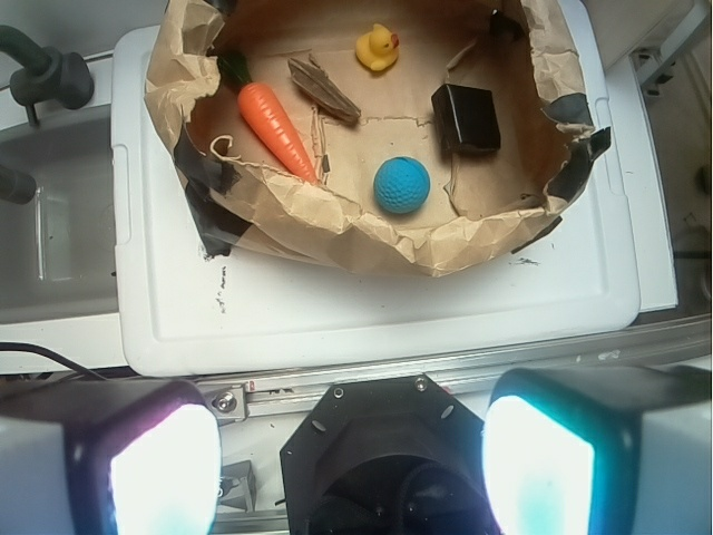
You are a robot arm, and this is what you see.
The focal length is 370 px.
> Not the pixel distance, the real one: how far is the spot at 355,29 from the spot at 31,363? Report lengths in mm. A rough figure will do.
391 mm
> Where in the image do you see a carrot, and how far from the camera (in mm)?
276,129, 271 mm
> The spot at 524,224 — depth? Report lengths in mm. A rough figure will do.
179 mm
> Give the pixel coordinates of the duck.
377,47
> the depth at the wood chip? Report lengths in mm. A rough figure will do.
278 mm
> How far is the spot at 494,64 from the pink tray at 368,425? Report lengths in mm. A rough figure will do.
I don't see a pink tray.
